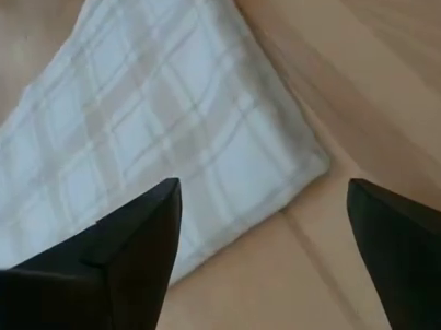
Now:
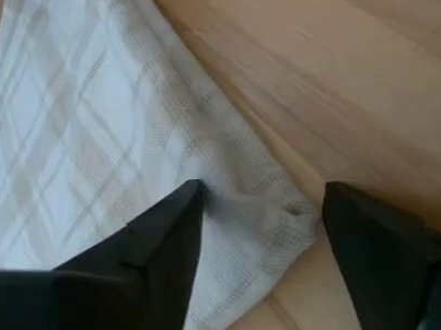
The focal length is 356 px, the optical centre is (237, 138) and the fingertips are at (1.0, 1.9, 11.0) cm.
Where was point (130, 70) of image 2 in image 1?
[216, 47]
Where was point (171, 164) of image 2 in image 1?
[238, 113]
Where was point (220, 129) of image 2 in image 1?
[275, 97]
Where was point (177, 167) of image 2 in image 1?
[241, 116]
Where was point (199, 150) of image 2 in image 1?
[261, 107]
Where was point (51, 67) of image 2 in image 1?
[138, 32]
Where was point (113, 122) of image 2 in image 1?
[190, 82]
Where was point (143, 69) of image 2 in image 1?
[227, 48]
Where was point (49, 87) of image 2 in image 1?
[134, 48]
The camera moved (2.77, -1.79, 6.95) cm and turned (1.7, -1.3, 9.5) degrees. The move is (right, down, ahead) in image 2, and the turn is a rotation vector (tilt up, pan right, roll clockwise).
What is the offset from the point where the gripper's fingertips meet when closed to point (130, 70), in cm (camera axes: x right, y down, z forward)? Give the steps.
Same point in image 1: (216, 47)
Lens distortion: small
Corrected for the turn = (216, 47) rotated by (-1.7, 1.3, -9.5) degrees = (210, 62)
Shift in x = 210 - 130 = 80 px
Pixels from centre = 210 - 237 = -27 px
Depth = (focal length * move right - pixels from centre * move ahead) / shift = (356 * 2.77 - (-27) * 6.95) / 80 = (986.12 - (-187.65)) / 80 = 1173.77 / 80 = 14.7 cm
Right of the camera = (x - centre x) * depth / focal length = (130 - 237) * 14.7 / 356 = -4.4 cm
Down from the camera = (y - centre y) * depth / focal length = (70 - 138) * 14.7 / 356 = -2.8 cm
Offset = (right, down, depth) - fingertips = (-4.4, -2.8, 14.7) - (1.0, 1.9, 11.0) = (-5.4, -4.7, 3.7) cm
Would closing now pinch that exact spot? no
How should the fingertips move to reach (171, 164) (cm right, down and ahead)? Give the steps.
Same point in image 1: (238, 113)
Lens distortion: small
Corrected for the turn = (238, 113) rotated by (-1.7, 1.3, -9.5) degrees = (243, 123)
Shift in x = 243 - 171 = 72 px
Pixels from centre = 243 - 237 = 6 px
Depth = (focal length * move right - pixels from centre * move ahead) / shift = (356 * 2.77 - 6 * 6.95) / 72 = (986.12 - 41.7) / 72 = 944.42 / 72 = 13.1 cm
Right of the camera = (x - centre x) * depth / focal length = (171 - 237) * 13.1 / 356 = -2.4 cm
Down from the camera = (y - centre y) * depth / focal length = (164 - 138) * 13.1 / 356 = 1.0 cm
Offset = (right, down, depth) - fingertips = (-2.4, 1.0, 13.1) - (1.0, 1.9, 11.0) = (-3.4, -0.9, 2.1) cm
Would closing now pinch that exact spot? no
